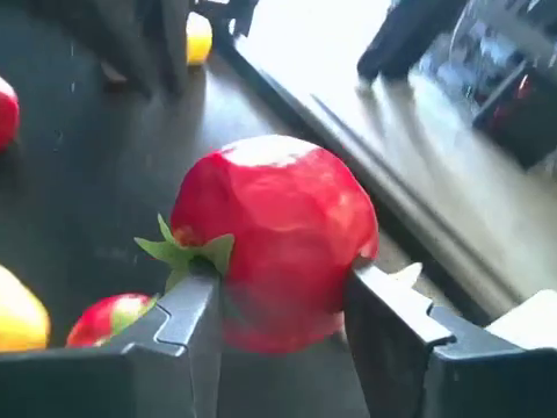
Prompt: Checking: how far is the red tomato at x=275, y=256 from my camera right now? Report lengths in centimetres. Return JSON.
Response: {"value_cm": 9.2}

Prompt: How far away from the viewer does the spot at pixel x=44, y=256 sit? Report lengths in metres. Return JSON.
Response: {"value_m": 0.260}

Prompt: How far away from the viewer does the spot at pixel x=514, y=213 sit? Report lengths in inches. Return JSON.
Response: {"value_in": 85.1}

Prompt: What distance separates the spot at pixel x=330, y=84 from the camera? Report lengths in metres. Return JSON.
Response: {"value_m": 2.375}

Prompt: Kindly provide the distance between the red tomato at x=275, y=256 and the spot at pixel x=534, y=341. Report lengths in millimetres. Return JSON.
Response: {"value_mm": 273}

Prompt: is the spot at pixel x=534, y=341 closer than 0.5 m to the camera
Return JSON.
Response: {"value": true}

